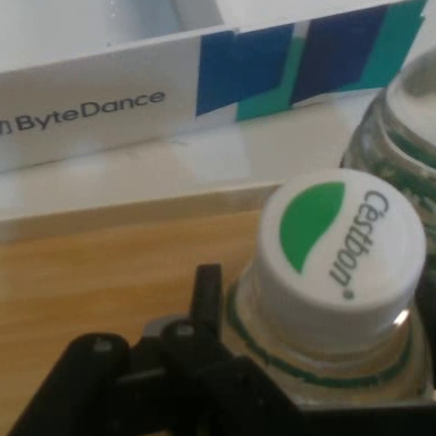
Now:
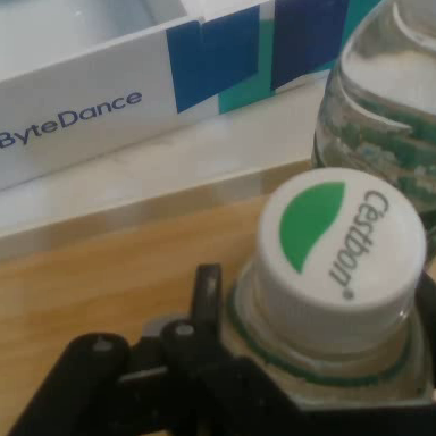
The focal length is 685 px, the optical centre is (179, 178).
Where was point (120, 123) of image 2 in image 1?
[139, 119]
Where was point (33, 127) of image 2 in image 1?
[54, 114]
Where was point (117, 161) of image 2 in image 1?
[130, 156]
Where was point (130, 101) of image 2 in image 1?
[152, 99]
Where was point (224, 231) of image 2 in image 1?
[229, 239]
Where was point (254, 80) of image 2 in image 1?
[275, 93]
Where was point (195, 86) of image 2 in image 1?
[218, 93]
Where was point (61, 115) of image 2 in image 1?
[84, 105]
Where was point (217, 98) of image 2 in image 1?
[236, 106]
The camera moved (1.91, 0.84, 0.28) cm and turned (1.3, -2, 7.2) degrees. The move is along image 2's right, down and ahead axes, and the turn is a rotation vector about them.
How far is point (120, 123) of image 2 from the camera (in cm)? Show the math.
Match in image 1: (139, 119)
Lens distortion: small
Without the rotation = (139, 119) rotated by (-1.3, 2, -7.2) degrees = (157, 139)
Parallax in x = 157 - 120 = 37 px
Pixels from centre = 157 - 179 = -22 px
Depth = (focal length · move right - pixels from centre · move ahead) / parallax = (685 · 1.91 - (-22) · 0.28) / 37 = (1308.35 - (-6.16)) / 37 = 1314.51 / 37 = 35.5 cm
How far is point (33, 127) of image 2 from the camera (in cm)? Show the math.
Match in image 1: (54, 114)
Lens distortion: small
Without the rotation = (54, 114) rotated by (-1.3, 2, -7.2) degrees = (73, 144)
Parallax in x = 73 - 33 = 40 px
Pixels from centre = 73 - 179 = -106 px
Depth = (focal length · move right - pixels from centre · move ahead) / parallax = (685 · 1.91 - (-106) · 0.28) / 40 = (1308.35 - (-29.68)) / 40 = 1338.03 / 40 = 33.5 cm
